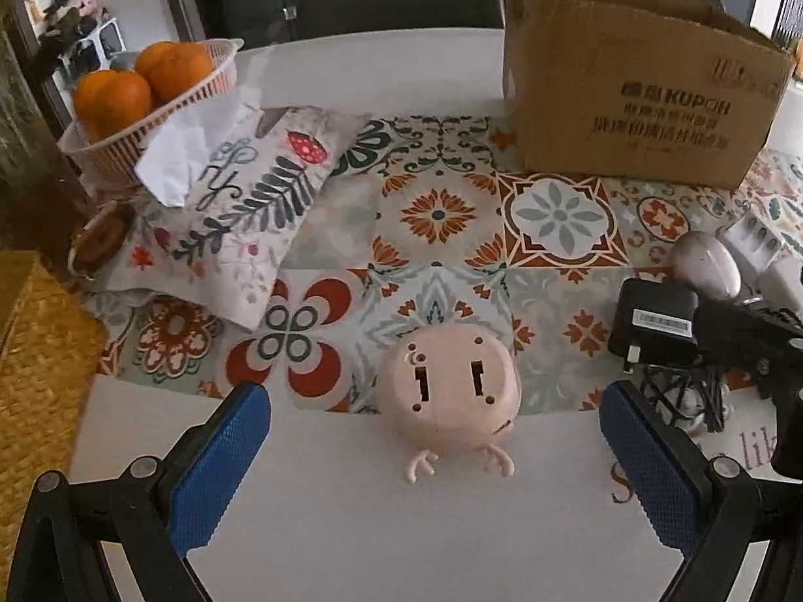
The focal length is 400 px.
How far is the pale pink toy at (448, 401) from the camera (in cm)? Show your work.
Real span ≈ 6.6 cm
Edge pixels: (380, 405), (520, 397)
Span in pixels = √((520 - 380)² + (405 - 397)²) = 140 px
Depth = focal length × real span / span in pixels = 400 × 6.6 / 140 = 18.9 cm
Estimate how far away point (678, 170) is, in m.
0.307
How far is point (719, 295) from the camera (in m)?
0.220
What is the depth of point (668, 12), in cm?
30.2
